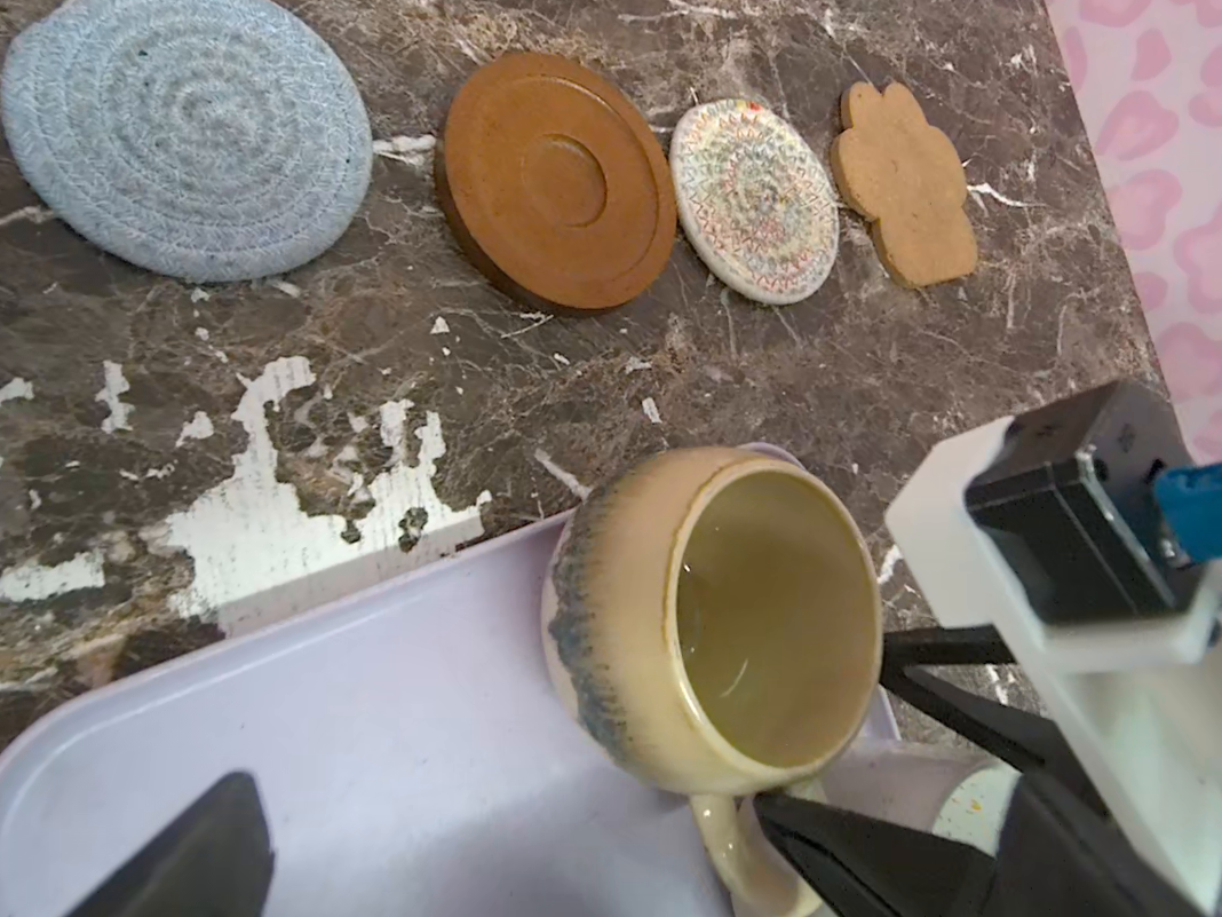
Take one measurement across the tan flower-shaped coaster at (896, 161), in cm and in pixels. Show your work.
Real span ≈ 12.5 cm
Opposite edges: (848, 92), (963, 275)
Span in the image = √((963 − 848)² + (275 − 92)²) = 216 px
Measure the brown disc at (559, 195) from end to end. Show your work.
Real span ≈ 10.7 cm
Opposite edges: (489, 64), (619, 305)
Span in the image = √((619 − 489)² + (305 − 64)²) = 274 px
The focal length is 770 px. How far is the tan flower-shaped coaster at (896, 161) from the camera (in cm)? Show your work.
Distance from the camera = focal length × real span / span in the image = 770 × 12.5 / 216 = 44.6 cm
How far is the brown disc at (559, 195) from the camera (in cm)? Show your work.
Distance from the camera = focal length × real span / span in the image = 770 × 10.7 / 274 = 30.1 cm
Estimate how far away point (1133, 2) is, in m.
0.653
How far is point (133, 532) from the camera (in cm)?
22.5
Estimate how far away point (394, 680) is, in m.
0.248
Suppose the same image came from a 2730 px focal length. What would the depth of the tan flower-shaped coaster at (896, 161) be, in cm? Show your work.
Distance from the camera = focal length × real span / span in the image = 2730 × 12.5 / 216 = 158.0 cm
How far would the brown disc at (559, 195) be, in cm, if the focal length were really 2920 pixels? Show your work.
Distance from the camera = focal length × real span / span in the image = 2920 × 10.7 / 274 = 114.0 cm
